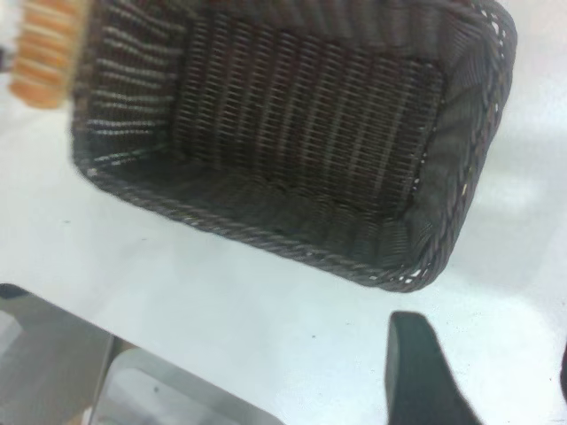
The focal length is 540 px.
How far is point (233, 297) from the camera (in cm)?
50.3
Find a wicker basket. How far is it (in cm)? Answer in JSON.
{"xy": [292, 142], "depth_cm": 45.5}
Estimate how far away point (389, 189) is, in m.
0.432
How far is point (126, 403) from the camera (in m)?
0.879
